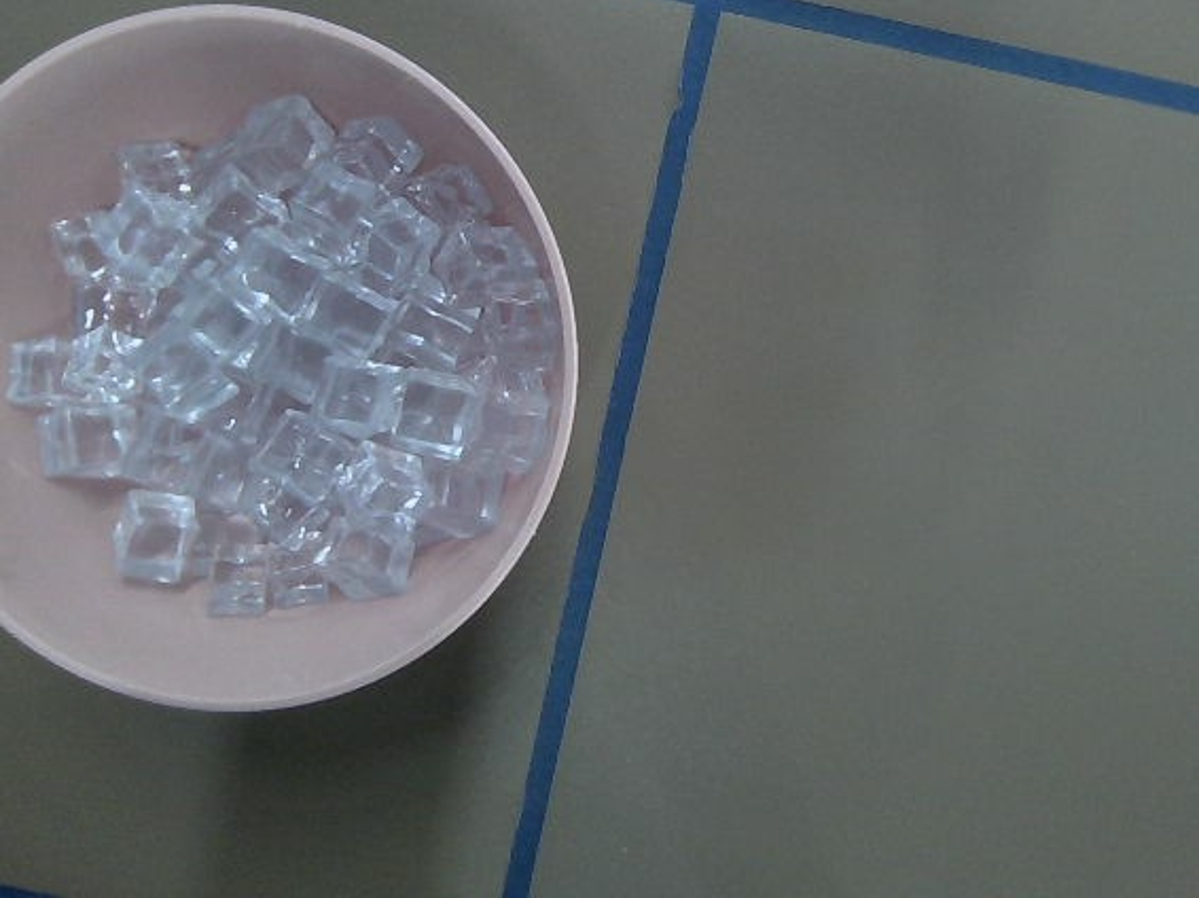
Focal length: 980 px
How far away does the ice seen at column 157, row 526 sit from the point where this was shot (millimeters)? About 331 mm
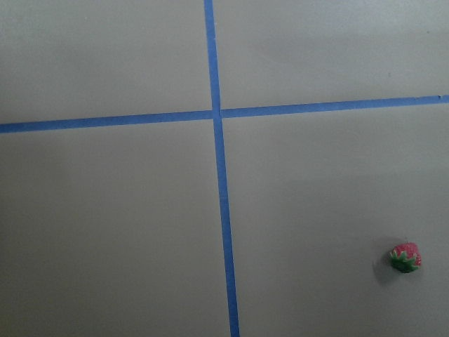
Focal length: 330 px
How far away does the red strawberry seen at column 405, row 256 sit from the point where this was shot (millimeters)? About 347 mm
